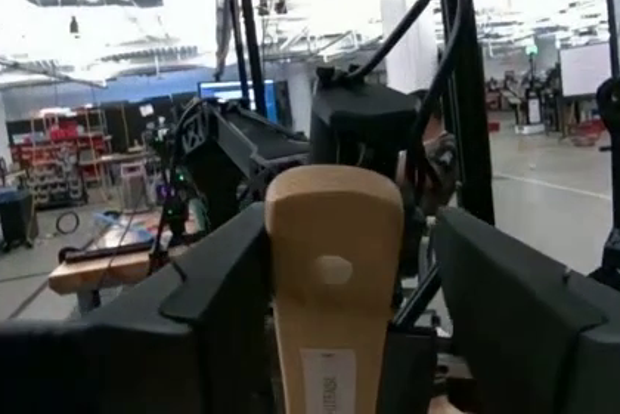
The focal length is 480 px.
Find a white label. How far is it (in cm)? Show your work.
Position in the image: (329, 364)
Opposite edges: (304, 381), (355, 381)
Span in pixels = 355 - 304 = 51 px
Physical span ≈ 1.3 cm
Distance = focal length * physical span / span in pixels = 480 * 1.3 / 51 = 12.2 cm
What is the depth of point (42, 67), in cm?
528.2
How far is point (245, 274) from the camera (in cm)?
7.9
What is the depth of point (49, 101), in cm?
543.2
